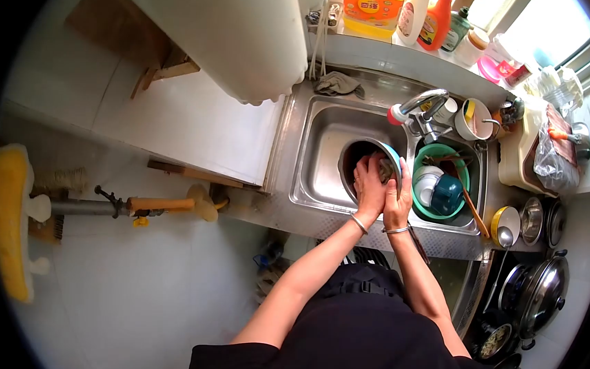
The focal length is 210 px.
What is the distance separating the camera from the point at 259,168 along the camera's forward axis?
0.559m

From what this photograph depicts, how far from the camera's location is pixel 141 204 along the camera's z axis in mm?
278

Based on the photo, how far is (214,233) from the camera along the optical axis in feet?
2.233

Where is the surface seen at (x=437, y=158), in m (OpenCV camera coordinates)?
(0.564, -0.104, 0.702)

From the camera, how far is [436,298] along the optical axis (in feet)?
0.975

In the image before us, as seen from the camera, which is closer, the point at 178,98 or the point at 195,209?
the point at 178,98

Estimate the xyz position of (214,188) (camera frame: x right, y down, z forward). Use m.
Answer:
(-0.263, 0.012, 0.651)

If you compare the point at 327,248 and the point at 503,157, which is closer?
the point at 327,248

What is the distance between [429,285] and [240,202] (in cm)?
64.3

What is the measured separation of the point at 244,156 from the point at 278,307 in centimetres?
34.8

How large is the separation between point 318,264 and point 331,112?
53.5 cm

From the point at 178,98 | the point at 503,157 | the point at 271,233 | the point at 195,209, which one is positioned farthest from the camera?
the point at 271,233

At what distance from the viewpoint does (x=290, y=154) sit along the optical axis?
0.670m

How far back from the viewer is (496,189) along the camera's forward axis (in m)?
0.506

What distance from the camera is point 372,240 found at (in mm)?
594

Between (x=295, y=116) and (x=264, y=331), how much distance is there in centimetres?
61.6

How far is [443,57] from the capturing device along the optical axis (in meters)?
0.413

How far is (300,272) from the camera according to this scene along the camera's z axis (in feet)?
1.152

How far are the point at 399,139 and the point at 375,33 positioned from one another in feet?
1.213

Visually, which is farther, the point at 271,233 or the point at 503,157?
the point at 271,233

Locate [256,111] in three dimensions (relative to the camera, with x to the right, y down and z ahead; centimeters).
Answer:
(-10.1, -18.6, 51.3)

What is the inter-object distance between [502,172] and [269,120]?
836 millimetres

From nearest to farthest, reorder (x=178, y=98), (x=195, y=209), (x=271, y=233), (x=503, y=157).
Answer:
(x=178, y=98) → (x=195, y=209) → (x=503, y=157) → (x=271, y=233)
